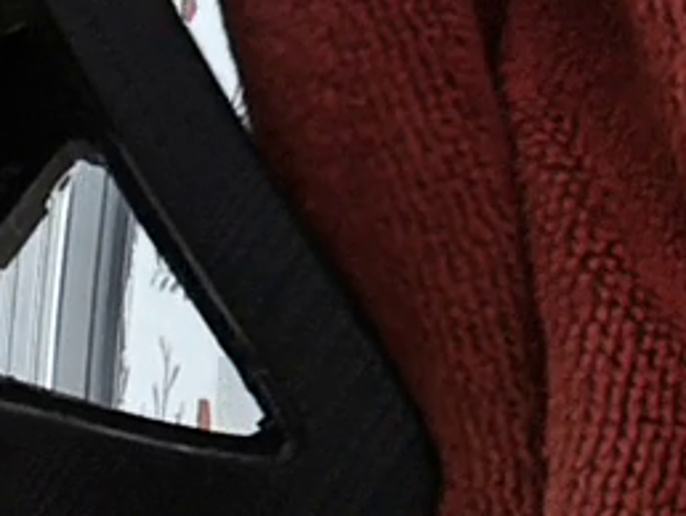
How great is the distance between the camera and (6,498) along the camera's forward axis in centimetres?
6.8

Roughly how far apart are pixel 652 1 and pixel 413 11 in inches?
0.80

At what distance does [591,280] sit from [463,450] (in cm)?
1.9

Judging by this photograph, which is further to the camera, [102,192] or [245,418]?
[102,192]

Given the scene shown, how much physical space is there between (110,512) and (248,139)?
0.107ft

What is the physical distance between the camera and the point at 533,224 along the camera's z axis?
0.07 meters

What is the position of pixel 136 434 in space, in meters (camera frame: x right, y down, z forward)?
(-0.017, 0.014, 0.072)

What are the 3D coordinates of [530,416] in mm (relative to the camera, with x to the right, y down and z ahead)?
(15, 13, 73)

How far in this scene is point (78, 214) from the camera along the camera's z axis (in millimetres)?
235

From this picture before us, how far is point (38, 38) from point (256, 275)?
1.10 inches

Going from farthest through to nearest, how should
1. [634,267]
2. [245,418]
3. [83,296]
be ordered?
1. [83,296]
2. [245,418]
3. [634,267]

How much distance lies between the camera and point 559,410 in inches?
2.62

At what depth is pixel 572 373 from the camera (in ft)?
0.22

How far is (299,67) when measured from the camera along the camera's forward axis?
0.256 feet

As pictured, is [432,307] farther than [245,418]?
No

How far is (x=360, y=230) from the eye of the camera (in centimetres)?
7.7

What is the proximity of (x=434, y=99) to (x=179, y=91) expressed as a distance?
2.1cm

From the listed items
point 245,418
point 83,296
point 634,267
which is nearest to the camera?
point 634,267

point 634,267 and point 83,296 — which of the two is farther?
point 83,296

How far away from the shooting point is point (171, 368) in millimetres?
174

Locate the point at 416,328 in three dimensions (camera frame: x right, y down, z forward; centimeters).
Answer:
(0.6, 0.6, 7.6)

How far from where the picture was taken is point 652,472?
0.200 ft
